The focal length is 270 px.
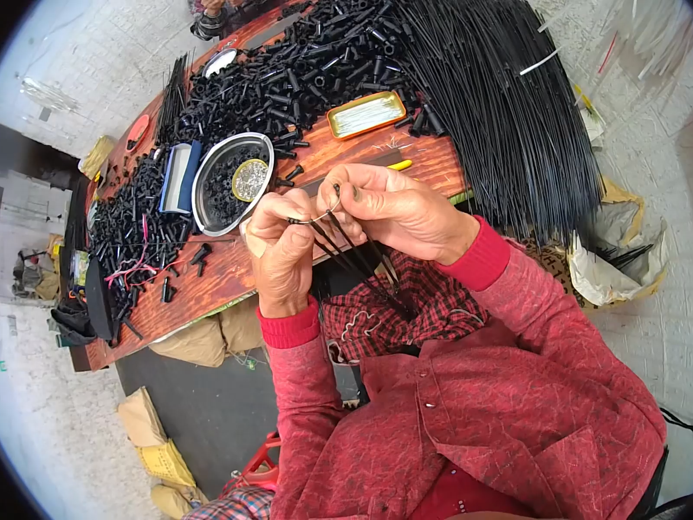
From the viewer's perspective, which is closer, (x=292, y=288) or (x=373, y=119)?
(x=292, y=288)

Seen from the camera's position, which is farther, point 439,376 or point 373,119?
point 373,119

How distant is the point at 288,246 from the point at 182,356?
43.54 inches

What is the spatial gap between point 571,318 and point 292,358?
338 mm

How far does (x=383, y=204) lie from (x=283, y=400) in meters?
0.297

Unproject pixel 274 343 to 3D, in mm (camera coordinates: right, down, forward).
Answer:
(-86, 97, 294)

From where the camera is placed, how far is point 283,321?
0.922 feet

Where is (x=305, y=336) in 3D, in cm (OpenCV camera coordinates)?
(-4.9, 9.0, 30.4)

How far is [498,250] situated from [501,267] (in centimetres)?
1.9

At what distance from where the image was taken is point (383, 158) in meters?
0.449

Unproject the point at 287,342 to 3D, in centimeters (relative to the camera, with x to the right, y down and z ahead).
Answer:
(-6.9, 9.6, 29.4)

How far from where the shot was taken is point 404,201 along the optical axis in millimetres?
191

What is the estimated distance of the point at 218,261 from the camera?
0.532 meters

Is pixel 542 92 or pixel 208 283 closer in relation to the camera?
pixel 542 92

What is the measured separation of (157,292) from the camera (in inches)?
23.44

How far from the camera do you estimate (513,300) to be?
0.262 meters

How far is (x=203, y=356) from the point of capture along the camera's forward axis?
3.279 ft

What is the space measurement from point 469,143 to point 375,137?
0.569 feet

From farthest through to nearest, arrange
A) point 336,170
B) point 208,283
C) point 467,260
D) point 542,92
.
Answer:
point 208,283 → point 542,92 → point 467,260 → point 336,170

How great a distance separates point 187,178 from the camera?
0.494 metres

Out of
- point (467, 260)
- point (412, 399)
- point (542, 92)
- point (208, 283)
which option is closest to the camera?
point (467, 260)

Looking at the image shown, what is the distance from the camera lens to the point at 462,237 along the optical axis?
0.226m

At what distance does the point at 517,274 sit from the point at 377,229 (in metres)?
0.164
